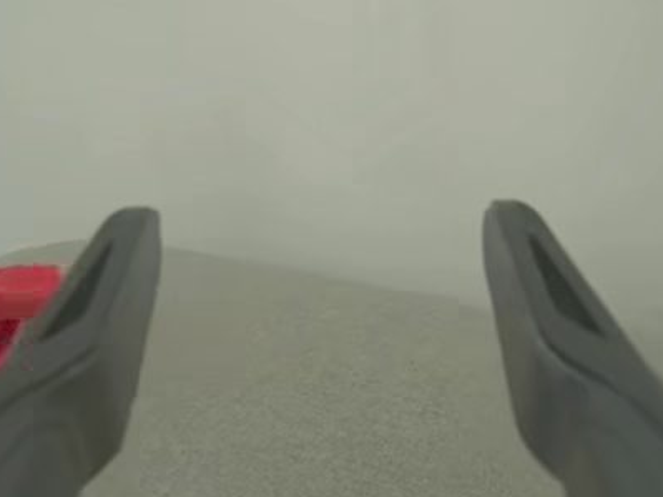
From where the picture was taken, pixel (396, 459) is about 32.4cm away.
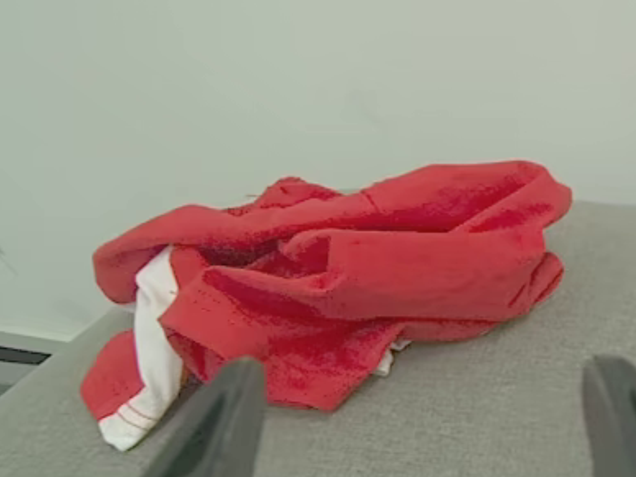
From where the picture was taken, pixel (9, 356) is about 98.1cm away.
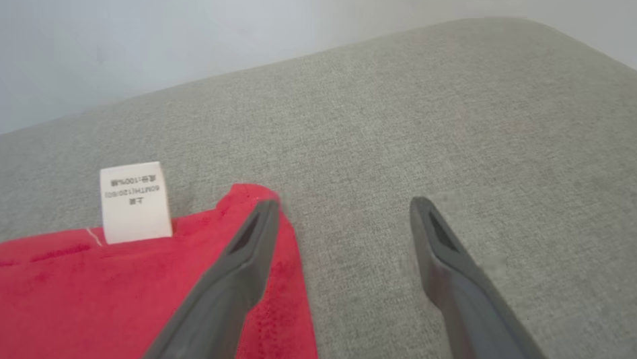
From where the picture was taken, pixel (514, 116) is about 17.7cm away.
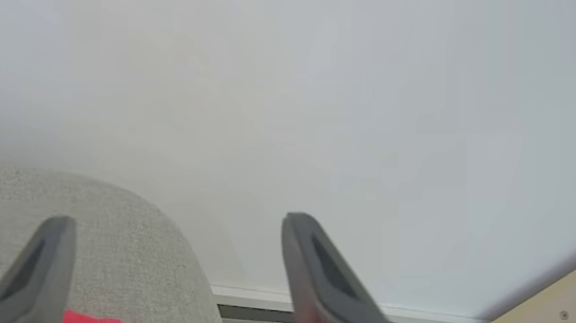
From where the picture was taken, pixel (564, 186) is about 69.4cm away.
